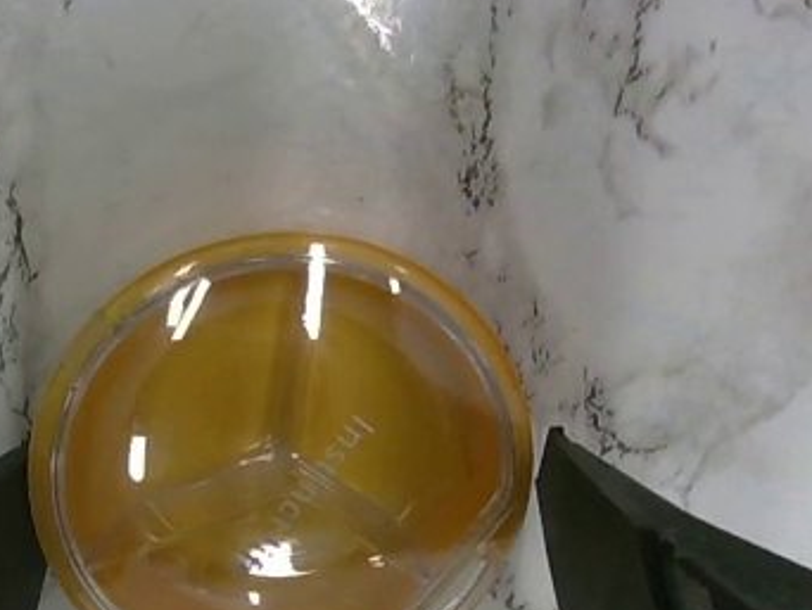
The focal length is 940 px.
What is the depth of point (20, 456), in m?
0.142
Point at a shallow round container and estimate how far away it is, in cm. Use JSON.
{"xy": [281, 445], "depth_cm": 14.3}
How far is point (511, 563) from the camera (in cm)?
16.8
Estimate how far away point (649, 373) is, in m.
0.161
